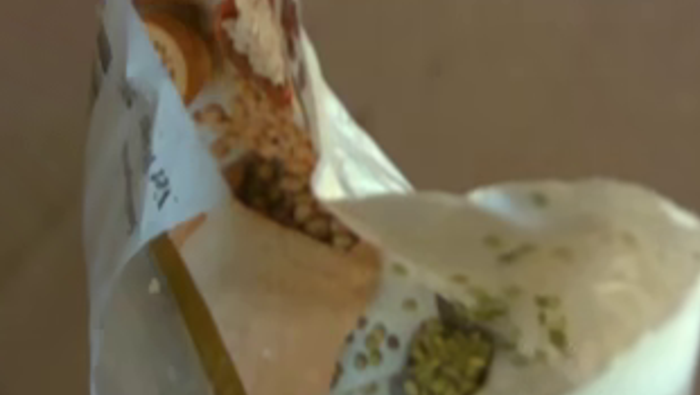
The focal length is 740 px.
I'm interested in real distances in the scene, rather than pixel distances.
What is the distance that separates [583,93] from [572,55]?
12 mm

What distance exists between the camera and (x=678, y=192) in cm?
21.3

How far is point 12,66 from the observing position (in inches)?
9.70

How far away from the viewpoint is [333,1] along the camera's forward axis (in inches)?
8.09

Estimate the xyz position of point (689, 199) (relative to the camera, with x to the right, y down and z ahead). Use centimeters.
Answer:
(10.0, 0.1, 21.3)

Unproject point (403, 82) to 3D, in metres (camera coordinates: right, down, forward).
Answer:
(0.015, -0.033, 0.214)

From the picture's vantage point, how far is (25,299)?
31.4 cm

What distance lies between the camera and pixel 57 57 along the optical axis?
0.240m

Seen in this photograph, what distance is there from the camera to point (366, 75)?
0.709 feet

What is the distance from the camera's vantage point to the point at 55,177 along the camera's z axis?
0.270 m

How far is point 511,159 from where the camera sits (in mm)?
221

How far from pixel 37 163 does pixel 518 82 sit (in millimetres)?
173

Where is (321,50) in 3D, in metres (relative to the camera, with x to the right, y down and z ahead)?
(-0.008, -0.042, 0.215)

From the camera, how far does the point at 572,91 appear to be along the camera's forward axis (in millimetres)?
204
